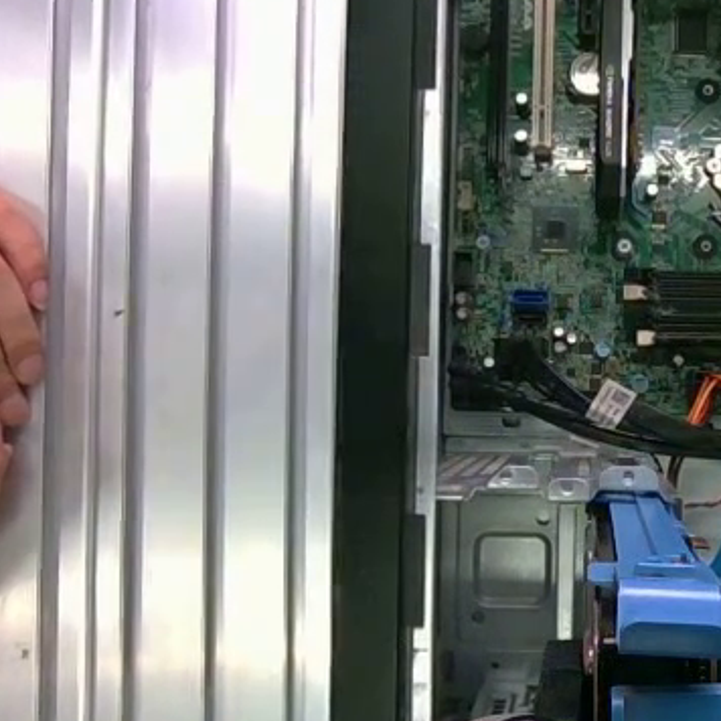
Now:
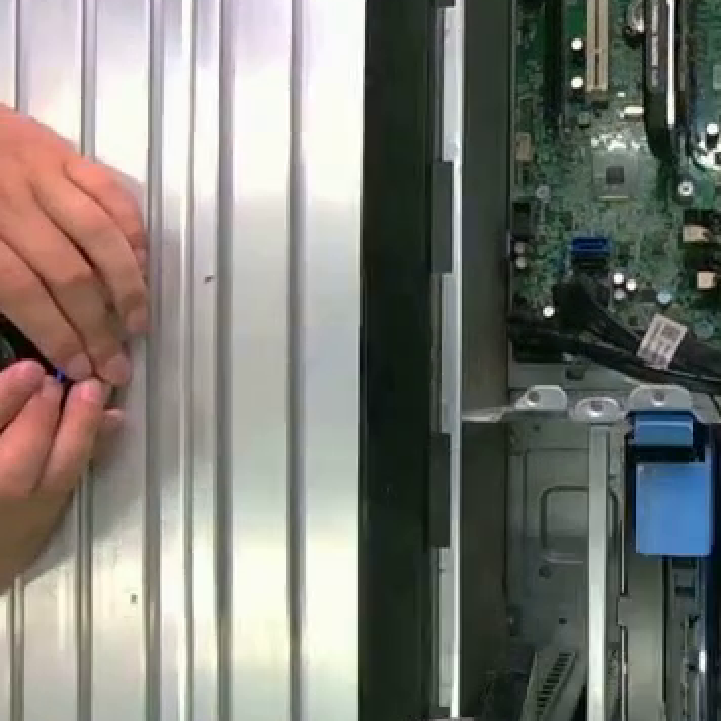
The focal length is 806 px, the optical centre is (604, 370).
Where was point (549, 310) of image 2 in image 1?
[490, 361]
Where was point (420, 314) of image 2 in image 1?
[398, 398]
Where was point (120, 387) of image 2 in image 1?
[17, 428]
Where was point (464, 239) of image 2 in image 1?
[441, 321]
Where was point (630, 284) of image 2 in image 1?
[570, 337]
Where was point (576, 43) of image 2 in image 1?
[520, 97]
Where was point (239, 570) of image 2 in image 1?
[150, 621]
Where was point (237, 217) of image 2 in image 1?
[152, 249]
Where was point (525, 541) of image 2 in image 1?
[458, 587]
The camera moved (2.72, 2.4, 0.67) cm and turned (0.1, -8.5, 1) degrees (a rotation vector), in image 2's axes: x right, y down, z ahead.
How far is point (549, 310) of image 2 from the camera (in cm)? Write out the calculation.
In image 1: (490, 361)
Lens distortion: small
Without the rotation = (490, 361) rotated by (-0.1, 8.5, -1) degrees = (610, 363)
Parallax in x = 610 - 549 = 61 px
Pixels from centre = 610 - 604 = 6 px
Depth = (focal length × move right - pixels from centre × move ahead) / parallax = (806 × 2.72 - 6 × 0.67) / 61 = (2192.32 - 4.02) / 61 = 2188.3 / 61 = 35.9 cm
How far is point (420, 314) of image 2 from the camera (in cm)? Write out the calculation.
In image 1: (398, 398)
Lens distortion: small
Without the rotation = (398, 398) rotated by (-0.1, 8.5, -1) degrees = (522, 401)
Parallax in x = 522 - 420 = 102 px
Pixels from centre = 522 - 604 = -82 px
Depth = (focal length × move right - pixels from centre × move ahead) / parallax = (806 × 2.72 - (-82) × 0.67) / 102 = (2192.32 - (-54.94)) / 102 = 2247.26 / 102 = 22.0 cm
